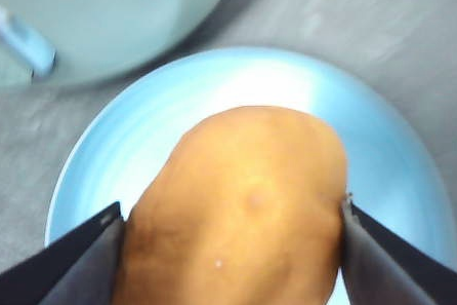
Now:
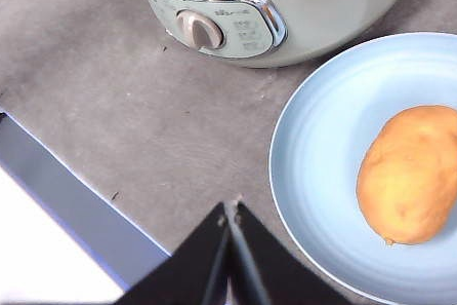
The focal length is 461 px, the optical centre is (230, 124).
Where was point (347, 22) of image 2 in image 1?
[155, 33]
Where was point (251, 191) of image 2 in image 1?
hidden
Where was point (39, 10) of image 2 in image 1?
out of view
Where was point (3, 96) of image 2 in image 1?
out of view
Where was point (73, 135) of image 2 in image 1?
out of view
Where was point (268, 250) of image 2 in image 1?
on the gripper
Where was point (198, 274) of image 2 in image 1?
on the gripper
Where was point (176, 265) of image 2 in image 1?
on the gripper
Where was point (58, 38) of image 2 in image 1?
out of view
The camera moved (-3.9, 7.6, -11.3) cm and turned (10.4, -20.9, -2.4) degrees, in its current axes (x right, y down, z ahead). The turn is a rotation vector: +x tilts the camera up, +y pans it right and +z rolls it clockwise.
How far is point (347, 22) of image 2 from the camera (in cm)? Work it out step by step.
In image 1: (155, 33)
Lens distortion: small
Corrected for the turn = (155, 33) rotated by (-10.4, 20.9, 2.4) degrees = (327, 119)
Disparity in y = 119 - 22 = 97 px
Pixels from centre = 119 - 124 = -5 px
Depth = (focal length · move down - pixels from centre · move ahead) / disparity = (461 · 7.6 - (-5) · (-11.3)) / 97 = (3503.6 - 56.5) / 97 = 3447.1 / 97 = 35.5 cm
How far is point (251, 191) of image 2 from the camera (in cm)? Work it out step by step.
In image 1: hidden, so can't triangulate
Depth by eye ≈ 37.4 cm
